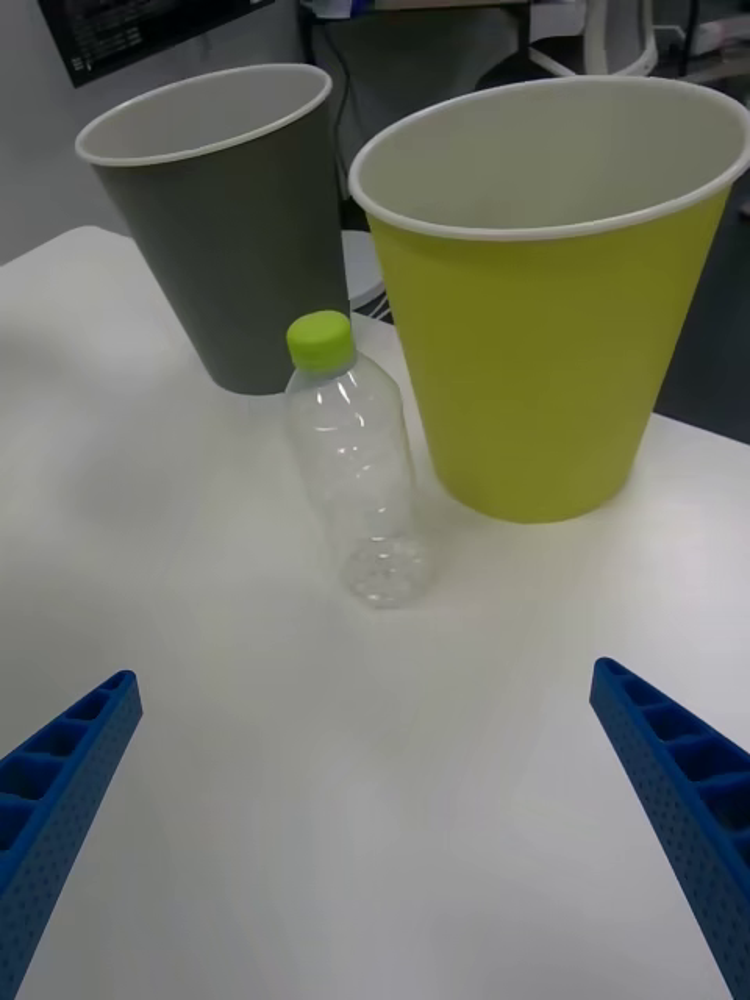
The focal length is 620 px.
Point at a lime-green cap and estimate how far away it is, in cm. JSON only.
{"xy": [313, 341], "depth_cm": 28.0}
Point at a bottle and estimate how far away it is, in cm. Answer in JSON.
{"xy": [347, 432], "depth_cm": 30.2}
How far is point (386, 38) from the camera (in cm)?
233.5
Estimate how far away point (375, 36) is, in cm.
228.8
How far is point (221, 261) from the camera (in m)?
0.482
